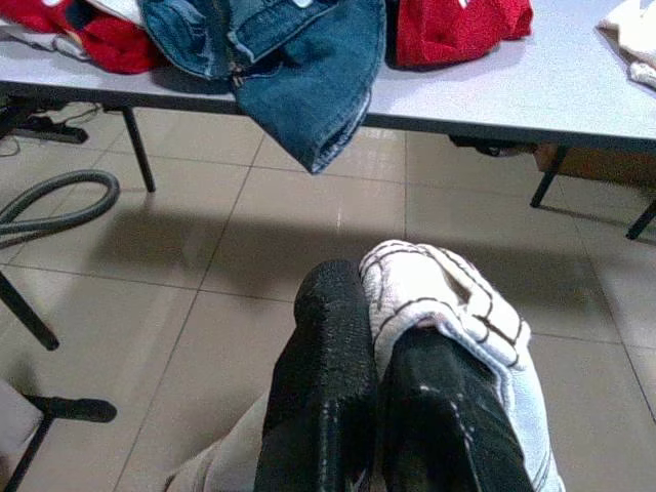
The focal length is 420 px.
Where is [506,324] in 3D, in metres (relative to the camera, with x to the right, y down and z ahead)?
(0.030, 0.013, 0.071)

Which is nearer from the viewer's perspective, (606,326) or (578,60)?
(578,60)

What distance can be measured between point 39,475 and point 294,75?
34.96 inches

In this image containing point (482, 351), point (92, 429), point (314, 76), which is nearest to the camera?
point (482, 351)

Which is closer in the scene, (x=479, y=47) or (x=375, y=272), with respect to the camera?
(x=375, y=272)

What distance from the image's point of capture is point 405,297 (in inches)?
2.72

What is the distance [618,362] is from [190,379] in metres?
1.02

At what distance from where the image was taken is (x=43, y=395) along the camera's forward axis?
2.956ft

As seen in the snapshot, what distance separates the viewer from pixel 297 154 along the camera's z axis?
0.36 m

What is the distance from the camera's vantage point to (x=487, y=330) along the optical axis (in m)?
0.07

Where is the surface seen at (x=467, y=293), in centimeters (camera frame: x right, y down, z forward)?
(2.5, 0.8, 7.4)

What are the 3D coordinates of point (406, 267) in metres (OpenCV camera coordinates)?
(0.015, 0.003, 0.079)

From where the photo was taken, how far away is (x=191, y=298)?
1.08 m

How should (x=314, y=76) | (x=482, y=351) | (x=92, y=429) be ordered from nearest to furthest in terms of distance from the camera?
(x=482, y=351)
(x=314, y=76)
(x=92, y=429)

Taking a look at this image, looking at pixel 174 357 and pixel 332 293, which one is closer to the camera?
pixel 332 293

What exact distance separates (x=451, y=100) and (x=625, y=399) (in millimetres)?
921

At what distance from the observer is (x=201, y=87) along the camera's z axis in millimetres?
387

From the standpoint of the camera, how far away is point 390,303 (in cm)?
7.0

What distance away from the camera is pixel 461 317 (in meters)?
0.07

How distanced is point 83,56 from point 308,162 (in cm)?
25.1

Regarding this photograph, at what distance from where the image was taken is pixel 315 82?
1.209ft

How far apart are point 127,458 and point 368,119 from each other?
0.81 meters

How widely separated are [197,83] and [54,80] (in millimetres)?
135
